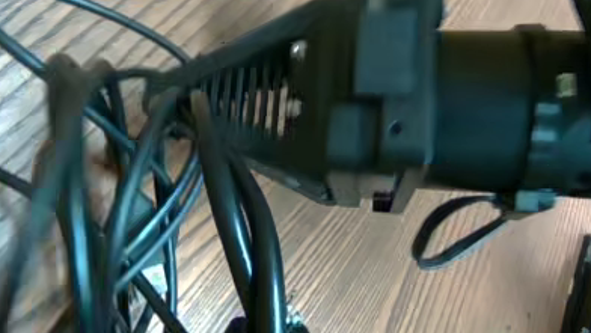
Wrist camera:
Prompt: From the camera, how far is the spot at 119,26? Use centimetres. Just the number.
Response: 23.0

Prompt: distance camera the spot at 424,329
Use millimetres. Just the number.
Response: 338

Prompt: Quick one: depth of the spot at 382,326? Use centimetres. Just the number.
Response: 31.2

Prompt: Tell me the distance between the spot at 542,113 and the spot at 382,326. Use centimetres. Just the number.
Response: 20.1

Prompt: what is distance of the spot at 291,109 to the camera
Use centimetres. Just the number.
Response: 16.8

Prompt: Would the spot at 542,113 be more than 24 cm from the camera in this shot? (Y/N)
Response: N

